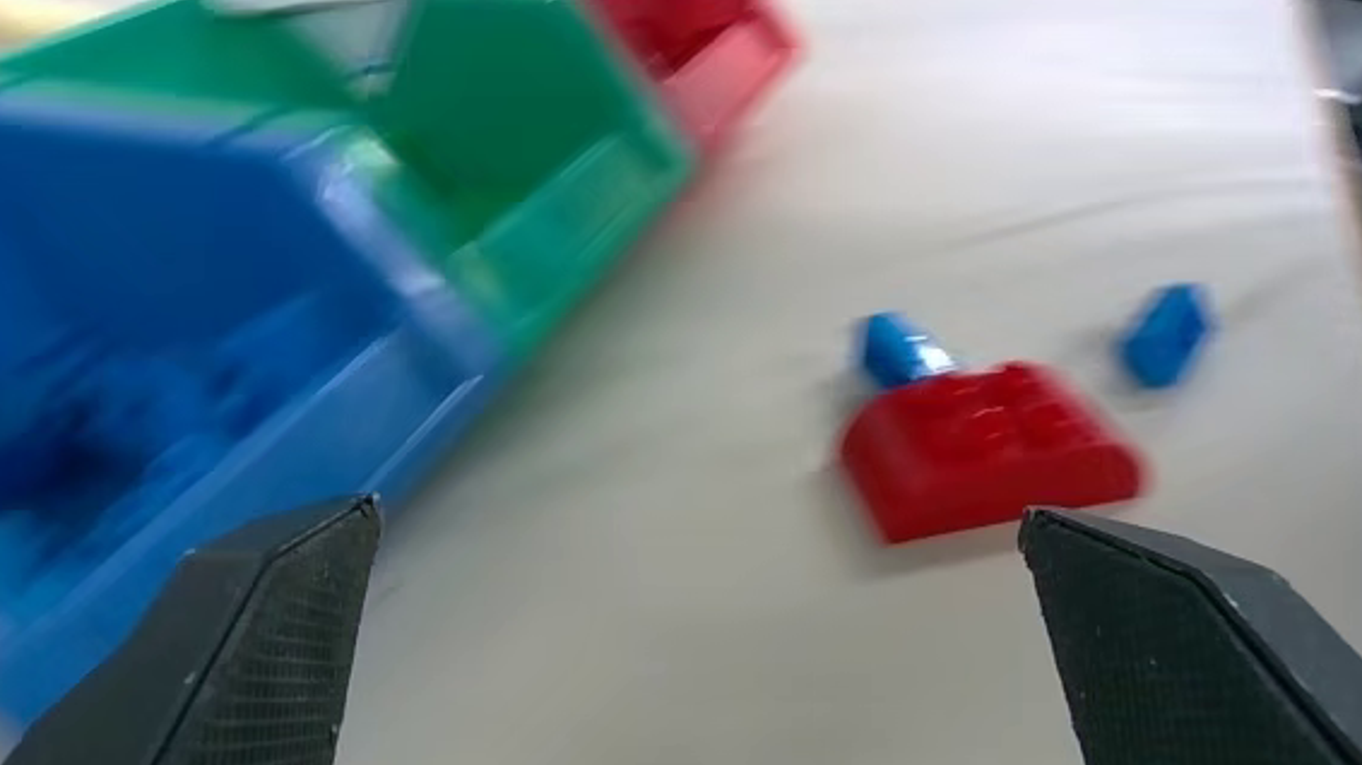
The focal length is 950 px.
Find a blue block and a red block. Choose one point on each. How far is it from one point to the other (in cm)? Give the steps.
Blue block: pixel (1158, 350), depth ≈ 24.9 cm
Red block: pixel (951, 453), depth ≈ 21.1 cm
Gap across the image ≈ 7.4 cm
Depth gap = 24.9 − 21.1 = 3.8 cm
Straight-line distance = √(gap across the image² + depth gap²) = √(7.4² + 3.8²) = 8.3 cm
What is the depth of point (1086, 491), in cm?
21.7
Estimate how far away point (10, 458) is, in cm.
23.9
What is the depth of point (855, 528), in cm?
22.5
